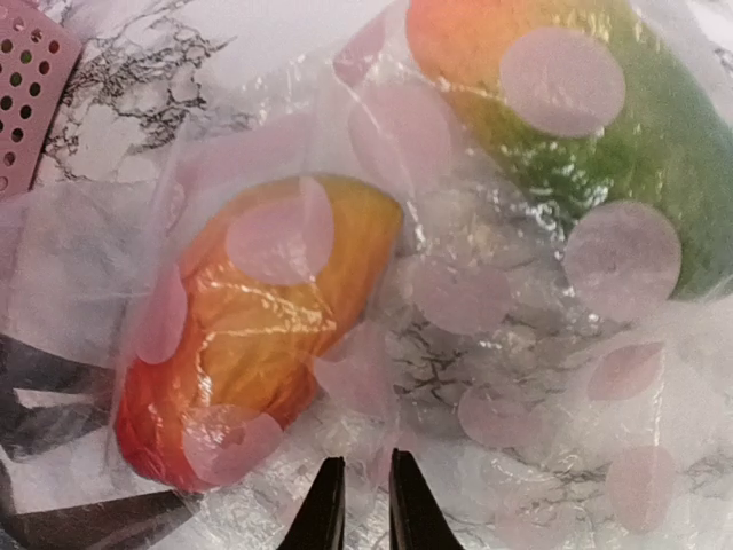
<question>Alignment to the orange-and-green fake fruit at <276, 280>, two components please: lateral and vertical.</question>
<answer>Just 2.1 cm left and 4.7 cm up.</answer>
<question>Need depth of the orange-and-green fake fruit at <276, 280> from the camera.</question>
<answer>Close to 8.8 cm.</answer>
